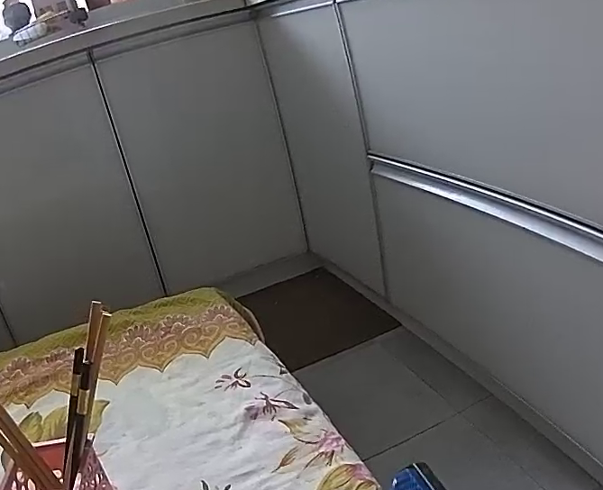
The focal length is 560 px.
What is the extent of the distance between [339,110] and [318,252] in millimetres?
471

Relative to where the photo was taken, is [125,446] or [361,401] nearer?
[125,446]

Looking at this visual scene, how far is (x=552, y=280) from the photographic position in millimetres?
711

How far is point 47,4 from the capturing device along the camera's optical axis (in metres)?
1.51

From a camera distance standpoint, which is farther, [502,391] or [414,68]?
[502,391]

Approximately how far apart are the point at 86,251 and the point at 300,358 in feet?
1.86

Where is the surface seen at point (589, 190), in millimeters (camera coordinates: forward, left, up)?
(606, -352, 75)

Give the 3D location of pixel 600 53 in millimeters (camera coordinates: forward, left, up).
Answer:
(520, -337, 213)

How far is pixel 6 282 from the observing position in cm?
118.6

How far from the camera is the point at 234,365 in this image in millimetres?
661

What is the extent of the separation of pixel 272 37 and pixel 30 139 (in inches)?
23.76

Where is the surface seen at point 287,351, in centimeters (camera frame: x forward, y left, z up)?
(124.8, 2.8, -24.0)

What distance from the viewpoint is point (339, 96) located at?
108.7 centimetres

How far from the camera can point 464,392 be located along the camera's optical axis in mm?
1016

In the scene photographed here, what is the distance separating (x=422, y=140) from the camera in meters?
0.90

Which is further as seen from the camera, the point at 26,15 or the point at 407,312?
the point at 26,15

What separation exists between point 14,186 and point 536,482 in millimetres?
1208

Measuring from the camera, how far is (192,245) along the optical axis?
1384 millimetres

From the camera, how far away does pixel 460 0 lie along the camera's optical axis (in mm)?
685

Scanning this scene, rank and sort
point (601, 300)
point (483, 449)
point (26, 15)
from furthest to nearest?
point (26, 15)
point (483, 449)
point (601, 300)

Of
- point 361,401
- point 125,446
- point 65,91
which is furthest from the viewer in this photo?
point 65,91

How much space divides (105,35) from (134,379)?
2.762 feet

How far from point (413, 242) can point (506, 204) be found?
288mm
